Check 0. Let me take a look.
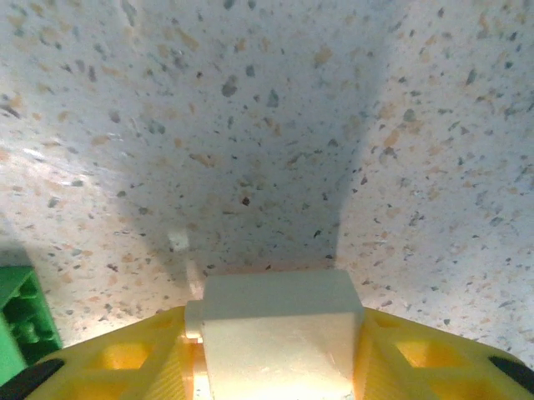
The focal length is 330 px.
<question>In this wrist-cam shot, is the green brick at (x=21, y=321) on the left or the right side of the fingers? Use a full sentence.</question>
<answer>For alignment with the green brick at (x=21, y=321), the direction of travel is left.</answer>
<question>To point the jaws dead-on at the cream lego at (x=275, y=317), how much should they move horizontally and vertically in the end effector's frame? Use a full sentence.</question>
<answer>The alignment correction needed for the cream lego at (x=275, y=317) in the gripper frame is 0 millimetres to the right and 13 millimetres up.</answer>
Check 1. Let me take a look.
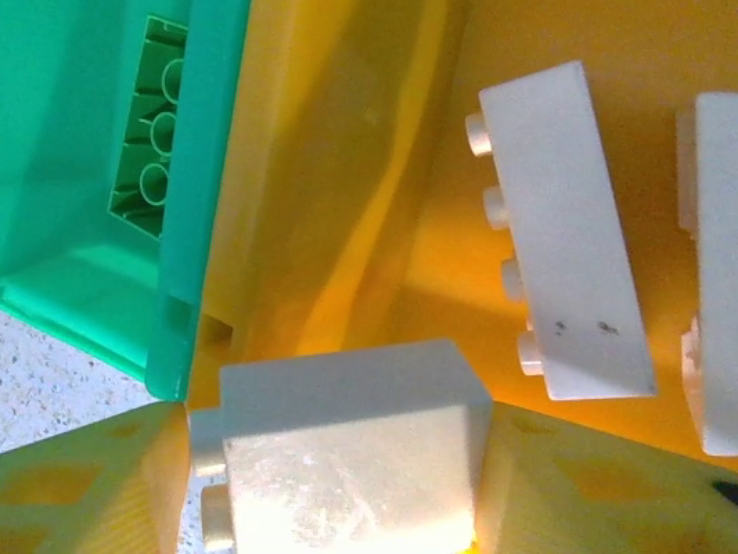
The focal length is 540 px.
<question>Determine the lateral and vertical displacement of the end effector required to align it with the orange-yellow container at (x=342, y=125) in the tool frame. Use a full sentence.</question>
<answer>Lining up the fingers on the orange-yellow container at (x=342, y=125) means moving them 3 millimetres to the right and 46 millimetres up.</answer>
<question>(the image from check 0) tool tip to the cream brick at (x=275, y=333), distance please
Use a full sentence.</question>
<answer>The gap between the jaw tips and the cream brick at (x=275, y=333) is about 14 millimetres.</answer>
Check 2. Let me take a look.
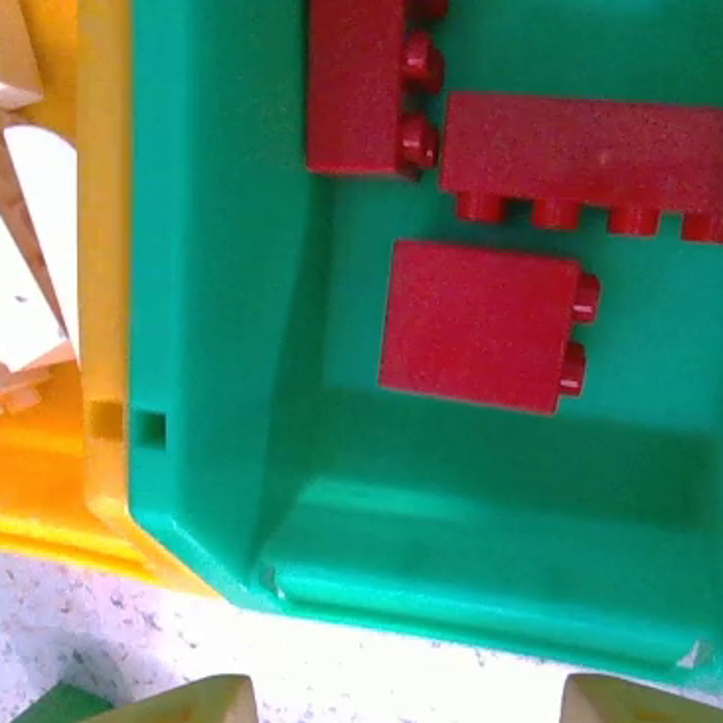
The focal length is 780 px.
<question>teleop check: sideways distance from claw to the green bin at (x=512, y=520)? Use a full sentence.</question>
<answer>With respect to the gripper tips, the lateral displacement of the green bin at (x=512, y=520) is 28 millimetres to the right.</answer>
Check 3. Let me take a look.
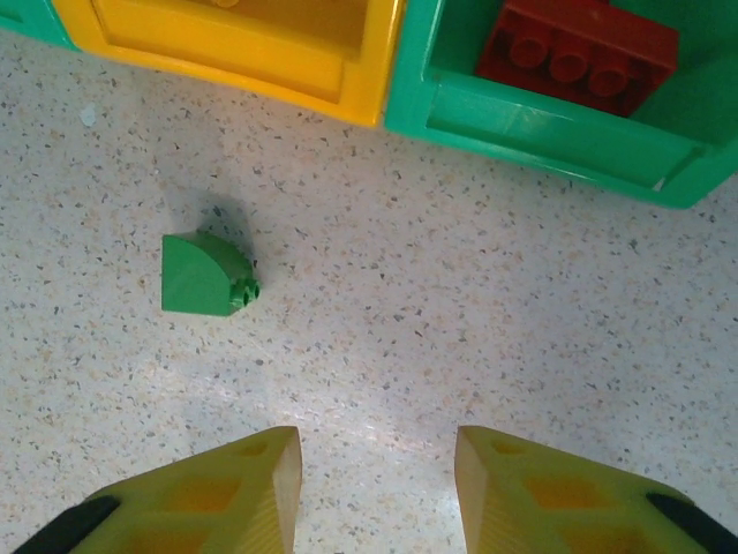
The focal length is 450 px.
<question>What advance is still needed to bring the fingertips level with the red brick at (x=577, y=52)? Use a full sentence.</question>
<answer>Measured along the approach axis, the fingertips are short of the red brick at (x=577, y=52) by 112 millimetres.</answer>
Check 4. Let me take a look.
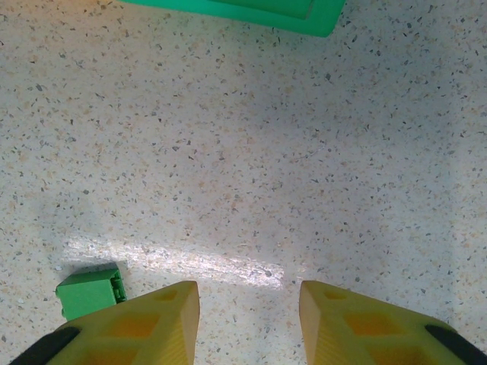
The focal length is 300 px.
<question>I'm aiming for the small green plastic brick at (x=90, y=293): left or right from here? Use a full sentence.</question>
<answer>To center on the small green plastic brick at (x=90, y=293), the arm must translate left.</answer>
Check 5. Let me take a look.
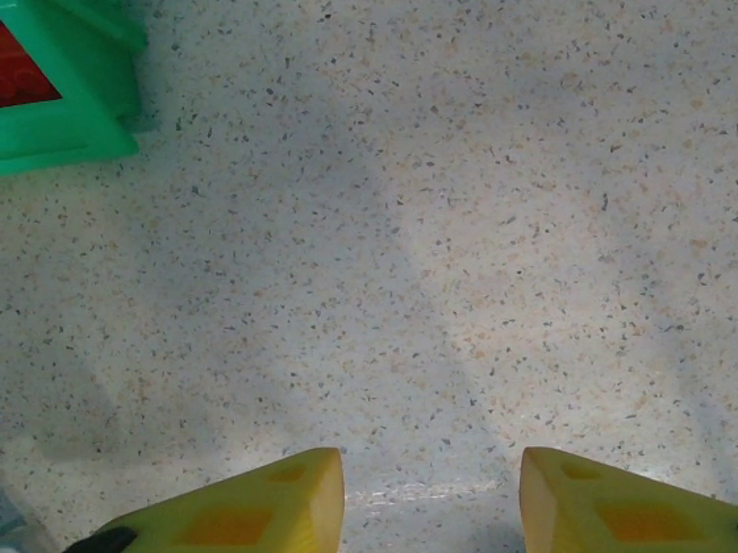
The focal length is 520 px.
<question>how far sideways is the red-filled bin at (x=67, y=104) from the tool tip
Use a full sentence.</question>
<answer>Relative to the jaws, the side-to-side position of the red-filled bin at (x=67, y=104) is 141 millimetres to the left.</answer>
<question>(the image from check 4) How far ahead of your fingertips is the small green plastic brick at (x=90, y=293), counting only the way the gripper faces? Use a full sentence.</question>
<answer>Counting only the direction the gripper points, the small green plastic brick at (x=90, y=293) is ahead of the jaw tips by 82 millimetres.</answer>
